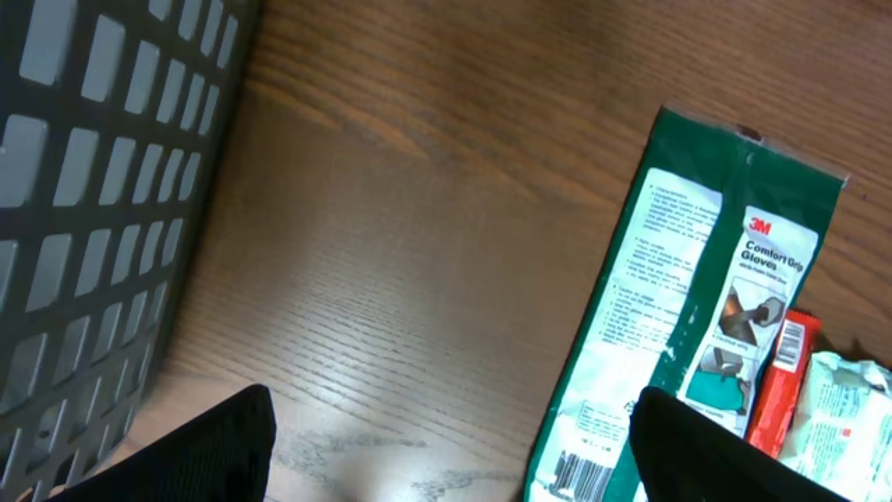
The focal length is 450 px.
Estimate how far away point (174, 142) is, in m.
0.21
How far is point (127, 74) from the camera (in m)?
0.16
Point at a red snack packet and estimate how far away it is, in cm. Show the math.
Location: (785, 374)
Edge pixels: (764, 377), (798, 388)
Span in the image = sqrt((798 - 764)^2 + (388 - 377)^2) = 36 px
Actual span: about 2.3 cm
Distance = focal length * actual span / span in the image = 450 * 2.3 / 36 = 28.8 cm
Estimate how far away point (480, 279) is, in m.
0.30
